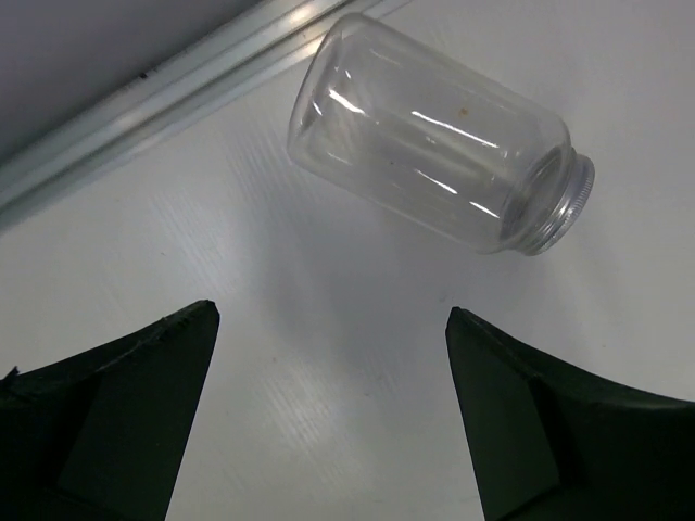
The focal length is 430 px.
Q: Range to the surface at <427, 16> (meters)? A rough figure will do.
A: 0.22 m
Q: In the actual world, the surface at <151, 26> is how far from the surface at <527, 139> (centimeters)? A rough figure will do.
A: 20 cm
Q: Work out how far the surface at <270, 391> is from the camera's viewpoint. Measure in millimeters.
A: 285 mm
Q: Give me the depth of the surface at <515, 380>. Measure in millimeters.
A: 90 mm
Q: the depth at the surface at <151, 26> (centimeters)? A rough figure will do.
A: 21 cm
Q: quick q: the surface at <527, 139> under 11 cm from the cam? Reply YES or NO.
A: NO
